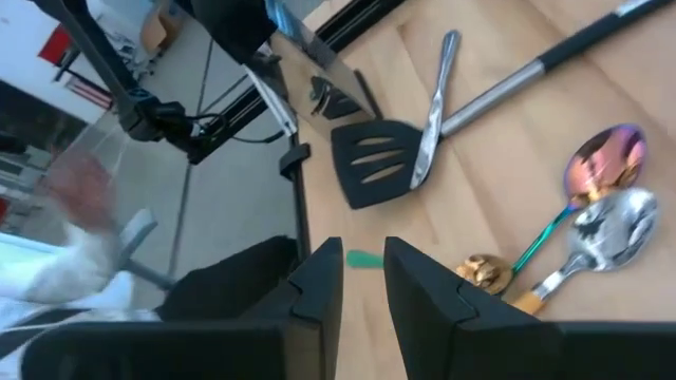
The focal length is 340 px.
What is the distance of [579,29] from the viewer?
320 millimetres

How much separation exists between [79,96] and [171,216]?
3310 millimetres

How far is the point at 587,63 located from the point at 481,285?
220 millimetres

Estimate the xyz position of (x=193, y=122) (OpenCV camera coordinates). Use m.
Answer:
(-0.282, -0.136, 0.682)

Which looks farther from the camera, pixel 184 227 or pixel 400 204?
pixel 184 227

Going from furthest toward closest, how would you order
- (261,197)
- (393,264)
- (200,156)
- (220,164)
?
(220,164)
(261,197)
(200,156)
(393,264)

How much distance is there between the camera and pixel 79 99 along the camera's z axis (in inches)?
181.13

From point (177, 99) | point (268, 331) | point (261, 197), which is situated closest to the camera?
point (268, 331)

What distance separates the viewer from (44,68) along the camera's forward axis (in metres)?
4.269

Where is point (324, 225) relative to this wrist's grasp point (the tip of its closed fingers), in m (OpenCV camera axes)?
(-0.023, 0.023, 0.310)

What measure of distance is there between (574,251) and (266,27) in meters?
0.317

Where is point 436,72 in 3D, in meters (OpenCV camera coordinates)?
(0.122, -0.143, 0.410)

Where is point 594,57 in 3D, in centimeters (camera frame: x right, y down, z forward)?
(22.9, -11.8, 30.0)

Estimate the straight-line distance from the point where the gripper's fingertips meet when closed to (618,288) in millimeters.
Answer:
218

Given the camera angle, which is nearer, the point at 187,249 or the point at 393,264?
the point at 393,264

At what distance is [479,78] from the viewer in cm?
36.8

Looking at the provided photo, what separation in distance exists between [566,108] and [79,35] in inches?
28.27

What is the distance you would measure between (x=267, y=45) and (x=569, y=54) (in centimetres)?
27.4

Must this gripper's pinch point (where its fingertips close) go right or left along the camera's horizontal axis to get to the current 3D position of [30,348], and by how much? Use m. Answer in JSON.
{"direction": "left", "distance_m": 0.042}

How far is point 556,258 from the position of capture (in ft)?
0.836

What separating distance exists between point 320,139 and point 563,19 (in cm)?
31.0

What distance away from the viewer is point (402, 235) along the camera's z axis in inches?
13.57

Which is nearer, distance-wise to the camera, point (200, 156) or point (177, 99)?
point (200, 156)

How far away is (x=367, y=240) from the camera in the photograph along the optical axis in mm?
370

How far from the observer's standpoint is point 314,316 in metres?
0.060

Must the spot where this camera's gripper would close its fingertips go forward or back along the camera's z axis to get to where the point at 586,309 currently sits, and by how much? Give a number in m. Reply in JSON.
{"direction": "forward", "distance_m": 0.122}

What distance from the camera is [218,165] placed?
97.58 inches
